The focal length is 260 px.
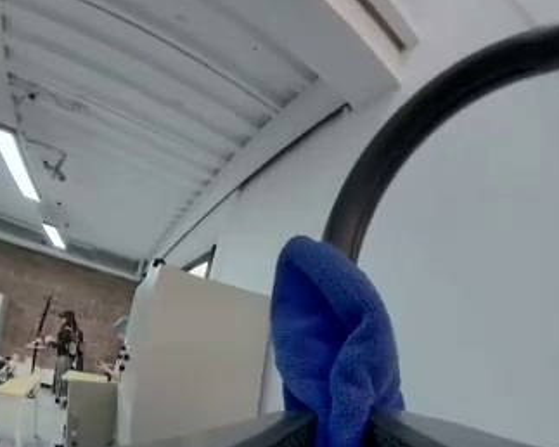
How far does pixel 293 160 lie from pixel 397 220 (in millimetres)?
856

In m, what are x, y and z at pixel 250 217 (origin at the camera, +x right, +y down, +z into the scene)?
(-0.176, -0.037, 1.621)

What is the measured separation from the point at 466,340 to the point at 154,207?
3.21 meters

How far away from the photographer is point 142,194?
2.80 meters

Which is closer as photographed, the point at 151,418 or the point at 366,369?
the point at 366,369

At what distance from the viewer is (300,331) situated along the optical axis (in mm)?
102

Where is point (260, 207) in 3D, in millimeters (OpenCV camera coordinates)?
(-108, -94, 1543)

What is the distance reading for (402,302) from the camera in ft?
1.83

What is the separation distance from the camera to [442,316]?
1.506 ft

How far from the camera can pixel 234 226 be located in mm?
1797

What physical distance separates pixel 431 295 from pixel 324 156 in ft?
2.68

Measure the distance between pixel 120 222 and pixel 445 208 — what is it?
4009 mm

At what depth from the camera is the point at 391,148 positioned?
136 mm

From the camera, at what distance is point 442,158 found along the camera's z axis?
0.63 metres

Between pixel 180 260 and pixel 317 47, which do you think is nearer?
pixel 317 47

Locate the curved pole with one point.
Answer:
[518, 58]

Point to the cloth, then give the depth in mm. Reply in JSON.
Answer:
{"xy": [331, 364], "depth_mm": 90}

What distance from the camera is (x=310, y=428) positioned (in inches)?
3.03

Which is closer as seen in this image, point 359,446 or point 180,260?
point 359,446
